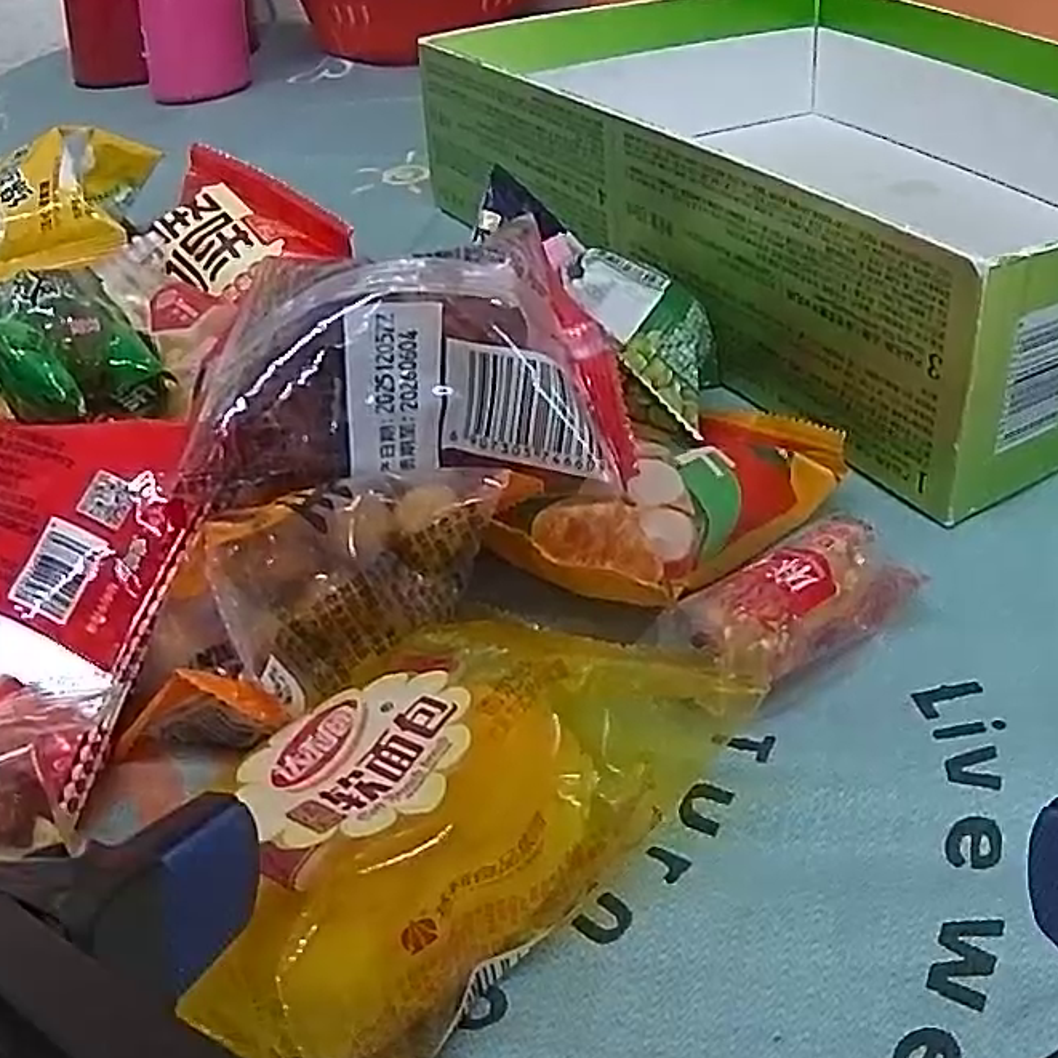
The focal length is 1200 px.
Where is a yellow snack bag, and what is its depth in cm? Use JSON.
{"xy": [439, 815], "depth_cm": 15.4}
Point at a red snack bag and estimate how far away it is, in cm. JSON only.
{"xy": [4, 556], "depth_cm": 20.5}
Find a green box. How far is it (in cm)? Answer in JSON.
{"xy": [812, 114], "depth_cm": 52.5}
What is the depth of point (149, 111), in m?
0.599
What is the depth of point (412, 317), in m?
0.212
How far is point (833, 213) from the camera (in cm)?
26.0
